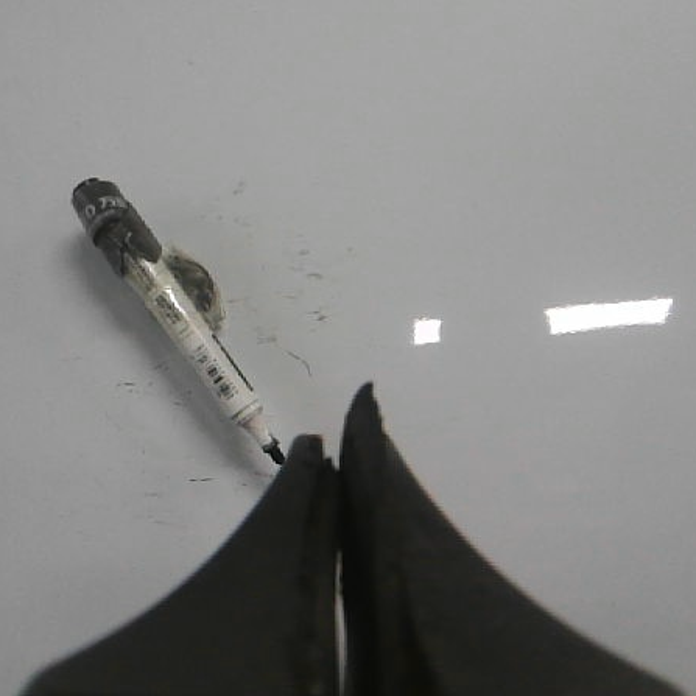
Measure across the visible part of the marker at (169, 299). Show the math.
True size ≈ 13.1 cm
Edges: (81, 182), (278, 445)
Size in the image = sqrt((278 - 81)^2 + (445 - 182)^2) = 329 px
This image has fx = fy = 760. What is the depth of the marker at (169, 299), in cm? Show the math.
Distance = focal length * true size / size in the image = 760 * 13.1 / 329 = 30.3 cm
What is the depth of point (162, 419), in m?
0.324
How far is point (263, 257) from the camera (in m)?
0.331
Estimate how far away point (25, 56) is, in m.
0.343
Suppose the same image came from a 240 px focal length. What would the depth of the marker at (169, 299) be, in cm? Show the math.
Distance = focal length * true size / size in the image = 240 * 13.1 / 329 = 9.6 cm
